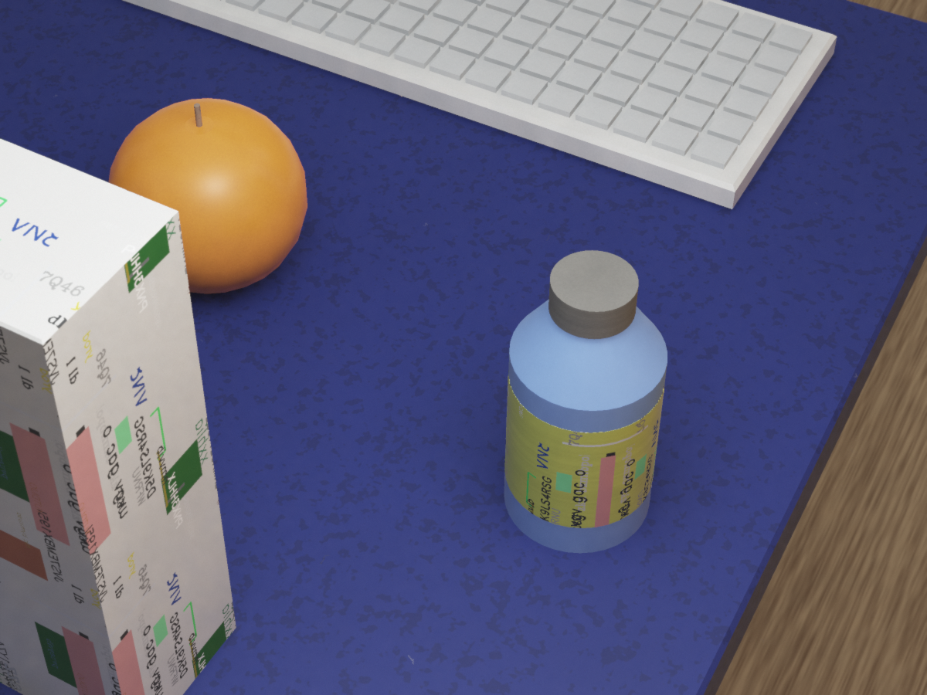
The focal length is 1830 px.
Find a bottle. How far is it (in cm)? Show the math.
Location: (584, 408)
Opposite edges: (507, 397), (661, 405)
Span in pixels = sqrt((661 - 507)^2 + (405 - 397)^2) = 154 px
Real span: about 5.4 cm
Depth = focal length * real span / span in pixels = 1830 * 5.4 / 154 = 64.2 cm
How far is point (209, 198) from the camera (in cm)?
72.3
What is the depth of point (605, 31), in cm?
88.0
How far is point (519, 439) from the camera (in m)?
0.66
